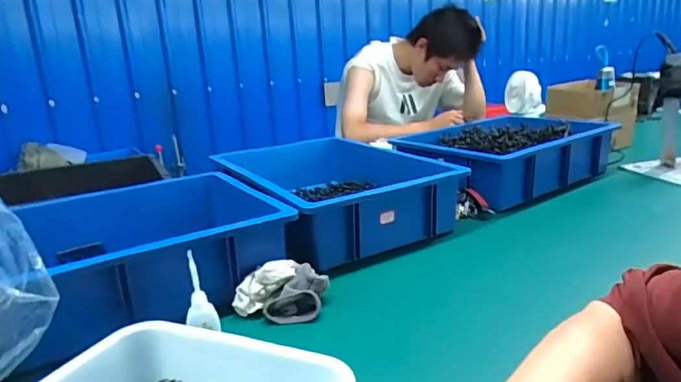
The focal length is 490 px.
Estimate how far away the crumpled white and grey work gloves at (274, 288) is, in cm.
62.0
